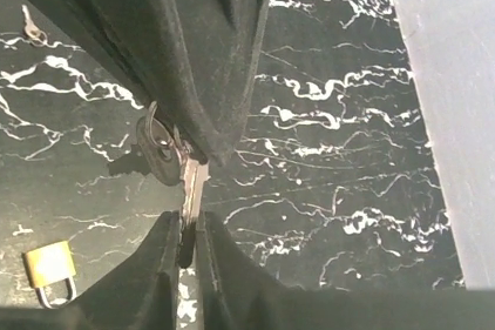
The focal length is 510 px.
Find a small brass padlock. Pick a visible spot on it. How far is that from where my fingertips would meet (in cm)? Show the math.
Where the fingertips would meet: at (187, 219), depth ≈ 14.9 cm
Small brass padlock: at (49, 263), depth ≈ 43.0 cm
Ahead = object depth - fingertip depth = 43.0 - 14.9 = 28.1 cm
Right of the fingertips ≈ -12.0 cm
Down from the fingertips ≈ 7.3 cm
Distance = sqrt(ahead^2 + right^2 + down^2) = sqrt(28.1^2 + (-12.0)^2 + 7.3^2) = 31.4 cm
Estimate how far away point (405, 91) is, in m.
0.723
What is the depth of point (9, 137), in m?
0.446
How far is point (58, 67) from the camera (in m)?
0.481
